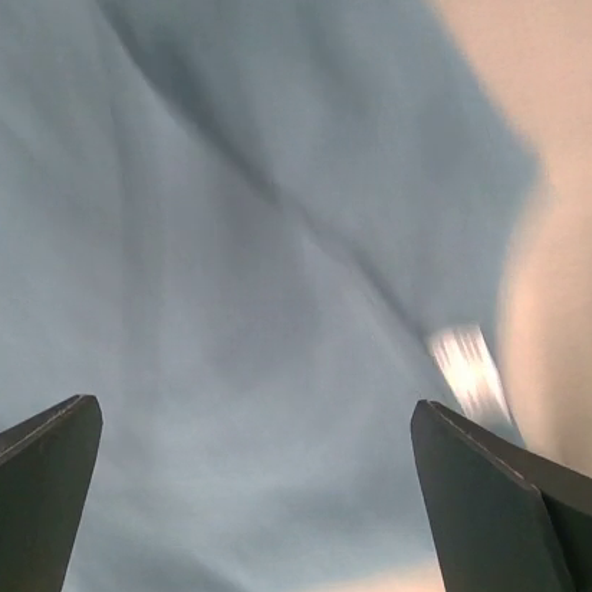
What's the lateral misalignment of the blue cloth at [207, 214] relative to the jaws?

0.018 meters to the left.

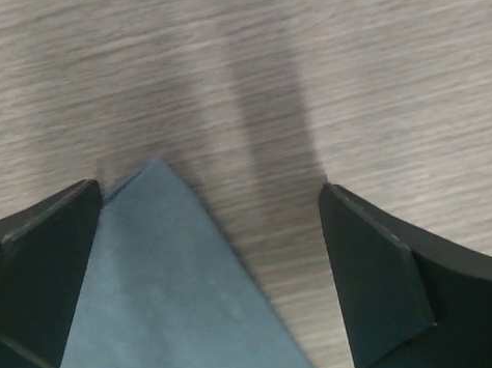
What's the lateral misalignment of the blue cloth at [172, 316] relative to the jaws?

0.013 meters to the left.

